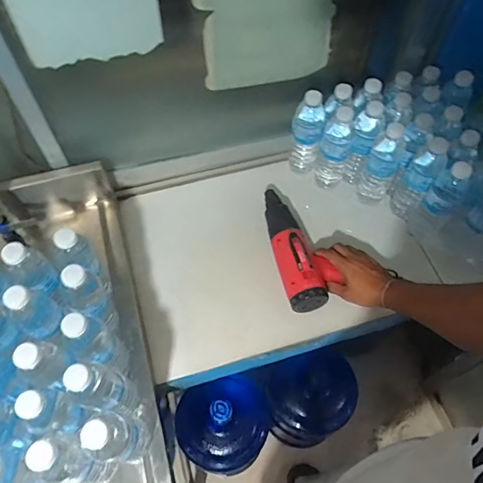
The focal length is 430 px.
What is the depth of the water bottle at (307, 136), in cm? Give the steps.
Opposite edges: (317, 89), (296, 172)
True span ~ 18.3 cm
Apparent span = sqrt((317 - 296)**2 + (172 - 89)**2) = 86 px
Distance from the camera = focal length * true span / apparent span = 430 * 18.3 / 86 = 91.5 cm
